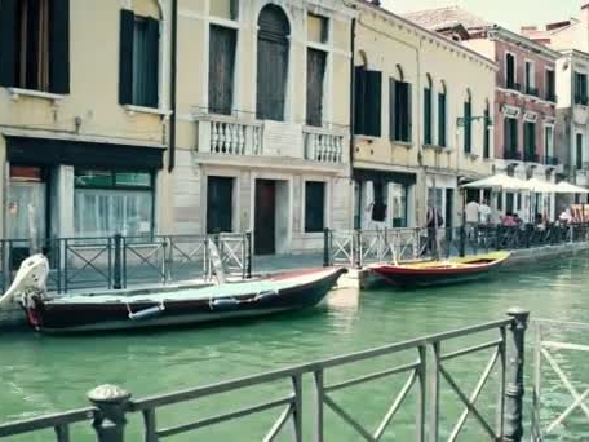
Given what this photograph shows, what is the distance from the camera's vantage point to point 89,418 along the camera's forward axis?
267 cm

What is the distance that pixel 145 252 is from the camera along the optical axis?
1612 centimetres

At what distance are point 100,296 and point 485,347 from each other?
7.36m

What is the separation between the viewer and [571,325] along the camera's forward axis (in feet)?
17.0

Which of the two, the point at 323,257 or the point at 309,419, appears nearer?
the point at 309,419

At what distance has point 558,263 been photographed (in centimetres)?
2566

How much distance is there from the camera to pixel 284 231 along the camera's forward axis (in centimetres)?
1978

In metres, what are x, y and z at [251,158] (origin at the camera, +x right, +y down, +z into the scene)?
(-0.92, -1.33, 18.32)

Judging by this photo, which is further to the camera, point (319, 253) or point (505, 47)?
point (505, 47)

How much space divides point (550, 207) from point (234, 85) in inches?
889

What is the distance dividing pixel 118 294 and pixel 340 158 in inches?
403

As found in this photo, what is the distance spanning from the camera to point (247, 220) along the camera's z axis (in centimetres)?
1863

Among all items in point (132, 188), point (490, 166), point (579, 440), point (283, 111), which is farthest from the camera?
point (490, 166)

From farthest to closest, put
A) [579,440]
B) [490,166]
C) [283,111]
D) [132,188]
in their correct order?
[490,166] → [283,111] → [132,188] → [579,440]

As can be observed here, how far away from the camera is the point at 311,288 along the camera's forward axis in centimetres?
1344

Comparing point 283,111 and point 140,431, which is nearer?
point 140,431

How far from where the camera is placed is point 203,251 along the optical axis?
15164mm

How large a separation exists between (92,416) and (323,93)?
18561 mm

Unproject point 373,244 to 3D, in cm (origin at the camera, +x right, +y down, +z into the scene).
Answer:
(170, 51, 1834)

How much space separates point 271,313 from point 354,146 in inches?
375

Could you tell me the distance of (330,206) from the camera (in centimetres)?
2095

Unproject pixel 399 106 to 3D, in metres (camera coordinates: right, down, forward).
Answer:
(2.97, -3.22, 24.22)

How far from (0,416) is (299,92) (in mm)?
13592
